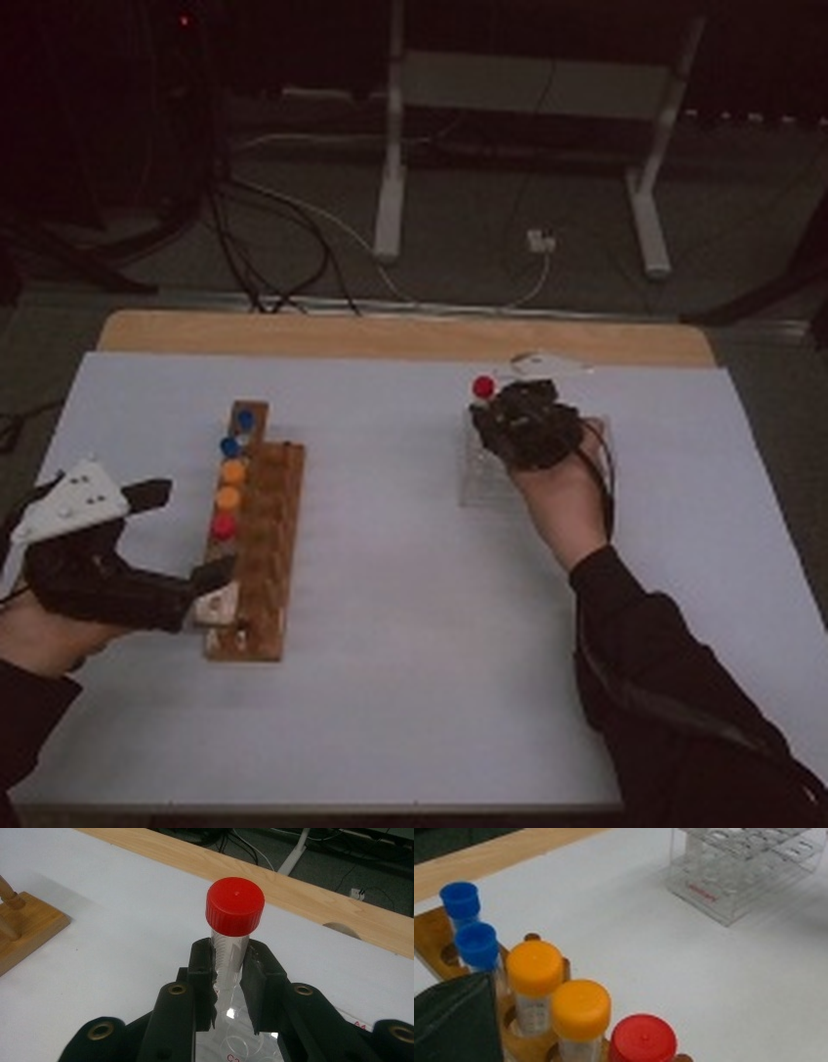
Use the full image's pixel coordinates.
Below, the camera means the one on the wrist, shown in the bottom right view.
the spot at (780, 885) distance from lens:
0.435m
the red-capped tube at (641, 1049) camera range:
0.127m
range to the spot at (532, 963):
0.163m
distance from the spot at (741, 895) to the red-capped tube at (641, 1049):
0.291m
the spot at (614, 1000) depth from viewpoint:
0.316m
